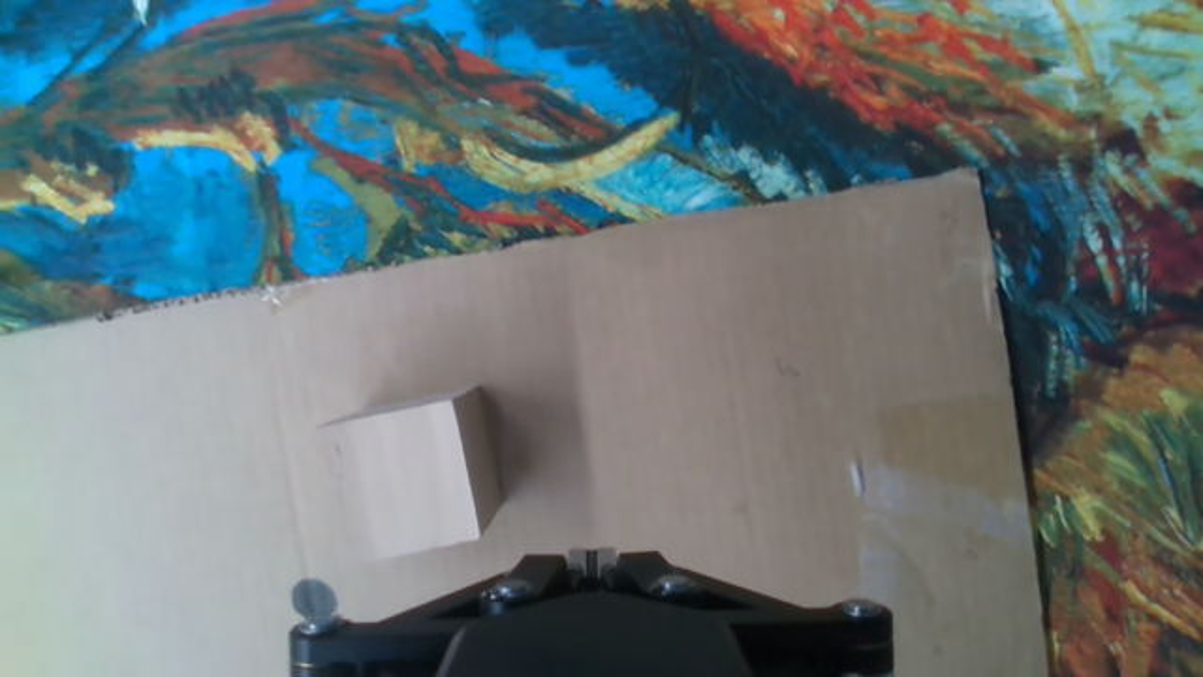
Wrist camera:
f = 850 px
Question: In the real world, how wide is the block at (x=420, y=482)?
A) 0.042 m
B) 0.072 m
Answer: B)

Question: How far into the scene is the block at (x=420, y=482), counting from the camera?
A) 0.354 m
B) 0.203 m
Answer: A)

